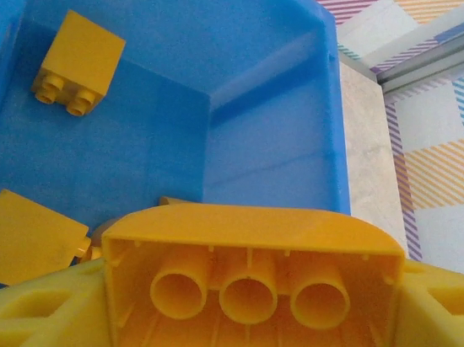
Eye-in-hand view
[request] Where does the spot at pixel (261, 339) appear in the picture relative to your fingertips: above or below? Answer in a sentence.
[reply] In the picture, the spot at pixel (261, 339) is below the fingertips.
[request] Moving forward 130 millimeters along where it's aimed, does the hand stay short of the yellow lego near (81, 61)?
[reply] No.
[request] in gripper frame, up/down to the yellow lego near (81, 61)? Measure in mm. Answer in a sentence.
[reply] The up/down move of the end effector in its own frame that lines it up with the yellow lego near (81, 61) is 37 millimeters up.
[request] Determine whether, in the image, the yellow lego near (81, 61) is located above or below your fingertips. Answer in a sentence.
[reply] In the image, the yellow lego near (81, 61) is above the fingertips.
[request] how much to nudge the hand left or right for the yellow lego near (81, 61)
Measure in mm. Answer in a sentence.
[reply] The TCP must translate sideways to align with the yellow lego near (81, 61), by 85 millimeters to the left.
